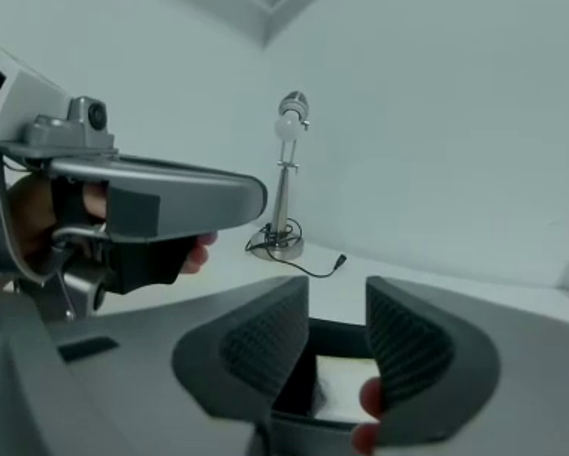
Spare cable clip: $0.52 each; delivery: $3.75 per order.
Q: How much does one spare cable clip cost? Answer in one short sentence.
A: One spare cable clip costs $0.52.
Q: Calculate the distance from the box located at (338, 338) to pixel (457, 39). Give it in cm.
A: ~70.7 centimeters.
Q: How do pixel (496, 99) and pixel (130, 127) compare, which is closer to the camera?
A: Pixel (496, 99).
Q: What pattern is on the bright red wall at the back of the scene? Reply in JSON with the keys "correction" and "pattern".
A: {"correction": "The wall is not bright red; it is a pale, whitish colour.", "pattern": "plain"}
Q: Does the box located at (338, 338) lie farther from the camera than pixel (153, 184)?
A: Yes.
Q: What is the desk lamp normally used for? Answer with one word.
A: Lighting
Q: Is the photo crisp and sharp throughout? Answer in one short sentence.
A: No, the photo looks rather soft and blurry, especially up close.
